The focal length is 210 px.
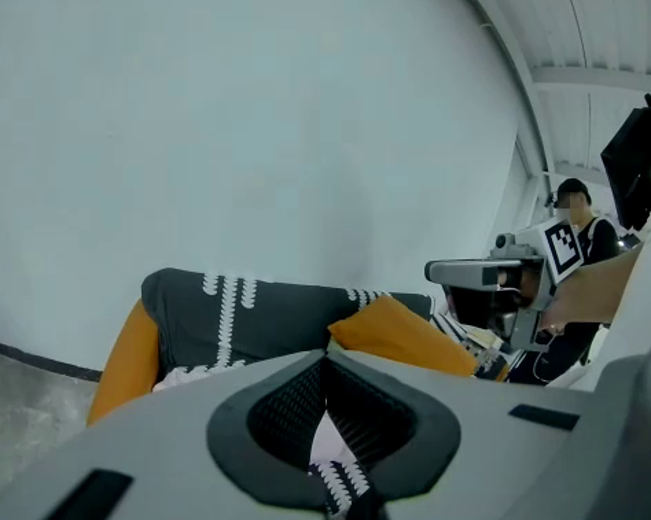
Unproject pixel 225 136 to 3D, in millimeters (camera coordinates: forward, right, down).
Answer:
(539, -305, -379)

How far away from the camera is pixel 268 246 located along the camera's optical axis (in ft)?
2.409

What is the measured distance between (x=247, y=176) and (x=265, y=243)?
0.242 metres

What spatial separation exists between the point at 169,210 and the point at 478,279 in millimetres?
741

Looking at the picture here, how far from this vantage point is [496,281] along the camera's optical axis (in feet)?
0.608

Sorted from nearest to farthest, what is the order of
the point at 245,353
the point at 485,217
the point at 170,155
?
the point at 170,155 → the point at 245,353 → the point at 485,217

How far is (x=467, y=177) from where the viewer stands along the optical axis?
120.3cm

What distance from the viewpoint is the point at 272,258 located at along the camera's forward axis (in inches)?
29.87

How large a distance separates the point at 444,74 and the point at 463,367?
1.450m

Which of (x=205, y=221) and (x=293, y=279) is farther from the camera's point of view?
(x=293, y=279)

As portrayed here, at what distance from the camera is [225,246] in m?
0.658

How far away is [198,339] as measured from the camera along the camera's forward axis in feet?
1.915

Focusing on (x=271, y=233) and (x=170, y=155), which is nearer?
(x=170, y=155)

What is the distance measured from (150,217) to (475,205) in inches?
75.64

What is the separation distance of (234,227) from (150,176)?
30.6 cm

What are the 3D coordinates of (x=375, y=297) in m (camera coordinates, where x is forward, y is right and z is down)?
(1.058, 0.261, 0.194)

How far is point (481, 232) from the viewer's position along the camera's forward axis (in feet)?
5.190

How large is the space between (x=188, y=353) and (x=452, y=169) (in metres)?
1.577

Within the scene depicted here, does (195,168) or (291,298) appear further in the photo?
(291,298)

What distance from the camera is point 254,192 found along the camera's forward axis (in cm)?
64.7

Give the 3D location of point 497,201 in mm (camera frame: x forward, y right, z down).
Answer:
(1586, 1619, -539)

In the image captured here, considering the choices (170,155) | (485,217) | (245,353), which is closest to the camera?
(170,155)

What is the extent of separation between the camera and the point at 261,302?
702mm
